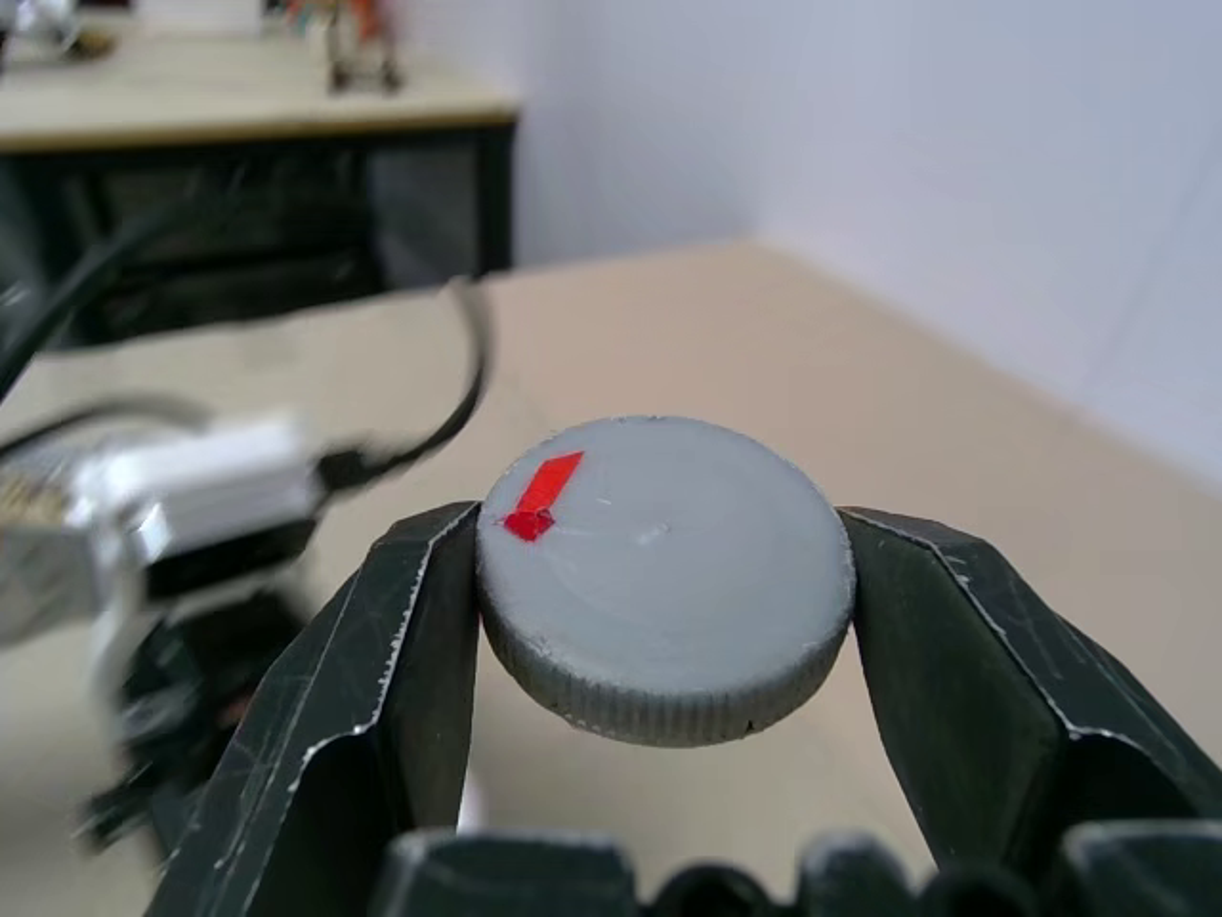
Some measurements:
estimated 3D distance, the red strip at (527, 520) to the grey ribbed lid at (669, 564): 2 cm
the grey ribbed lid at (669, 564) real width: 4 cm
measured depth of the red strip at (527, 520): 10 cm
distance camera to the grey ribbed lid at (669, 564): 9 cm
